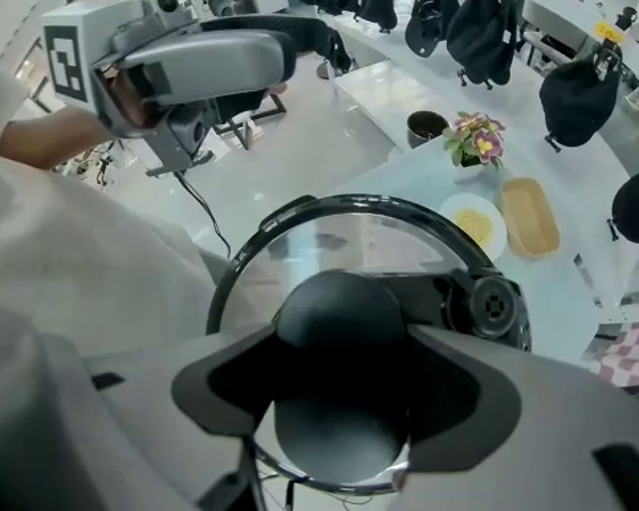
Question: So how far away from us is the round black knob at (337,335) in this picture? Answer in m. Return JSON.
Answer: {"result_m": 0.099}

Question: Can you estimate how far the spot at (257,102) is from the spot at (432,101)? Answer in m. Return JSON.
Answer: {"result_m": 1.365}

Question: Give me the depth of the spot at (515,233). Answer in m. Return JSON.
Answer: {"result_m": 0.275}

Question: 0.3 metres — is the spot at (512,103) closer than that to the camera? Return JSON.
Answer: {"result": false}

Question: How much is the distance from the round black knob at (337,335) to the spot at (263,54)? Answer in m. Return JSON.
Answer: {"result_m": 0.132}

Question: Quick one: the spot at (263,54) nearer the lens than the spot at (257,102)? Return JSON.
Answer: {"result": true}

